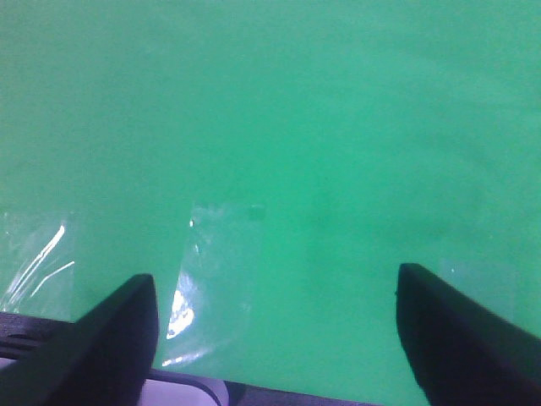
Prompt: Give me the range from the camera to point (367,278).
1: 14.7 centimeters
2: 33.0 centimeters
3: 9.8 centimeters
4: 22.0 centimeters
Response: 2: 33.0 centimeters

Prompt: How far does the camera sit from point (231,167)?
1: 12.2 centimeters
2: 20.4 centimeters
3: 34.1 centimeters
Response: 3: 34.1 centimeters

Prompt: Say whether point (297,89) is located less than 85 centimeters from the camera that shot this.
1: No
2: Yes
Response: 2: Yes

